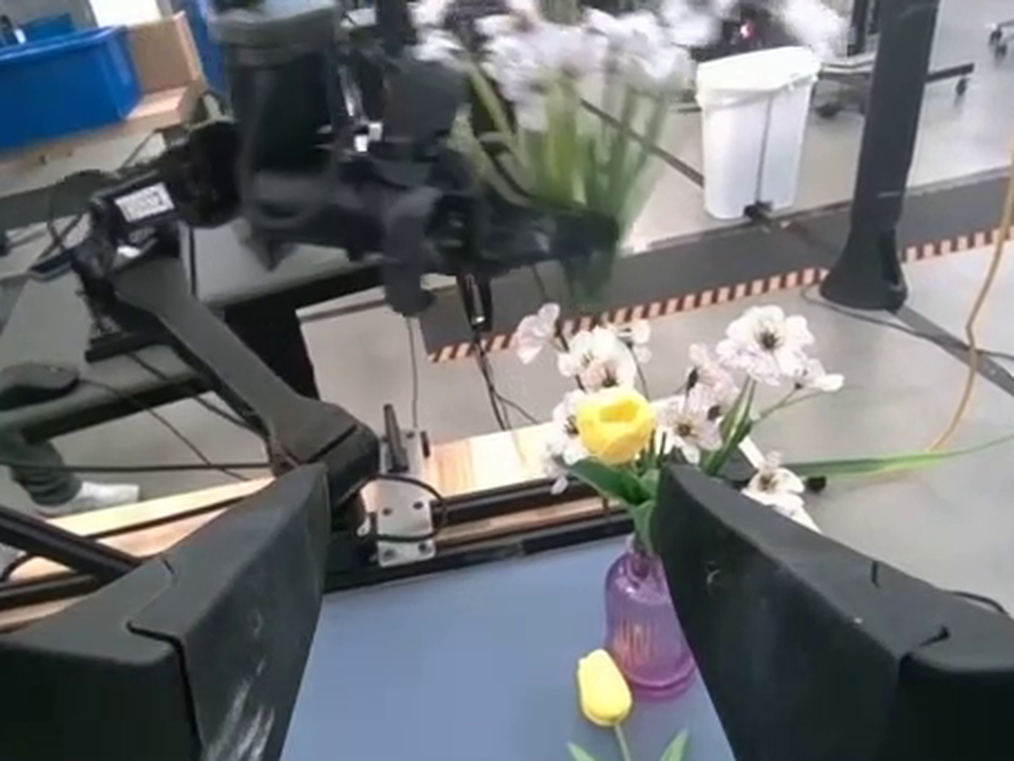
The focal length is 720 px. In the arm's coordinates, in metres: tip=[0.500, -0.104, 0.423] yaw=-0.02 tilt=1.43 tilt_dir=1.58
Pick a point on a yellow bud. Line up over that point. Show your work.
Yellow bud: at (614, 426)
Spot straight below the gripper: below the picture
Error right in the picture ≈ 0.049 m
Error up in the picture ≈ 0.172 m
Picture right, in the arm's axes = (cos(yaw), sin(yaw)) = (cos(-0.02), sin(-0.02)) = (1.000, -0.020)
Picture up, in the arm's axes = (-sin(yaw), cos(yaw)) = (0.020, 1.000)
Move = error right * picture right + error up * picture up = 0.049 * (1.000, -0.020) + 0.172 * (0.020, 1.000) = (0.052, 0.171) m
New position = tip + move = (0.500, -0.104) + (0.052, 0.171) = (0.552, 0.067) m
Distance to move = sqrt(0.052^2 + 0.171^2) = 0.179 m
Lined up to begin with (within 0.02 m)? 0.179 >= 0.02, so no
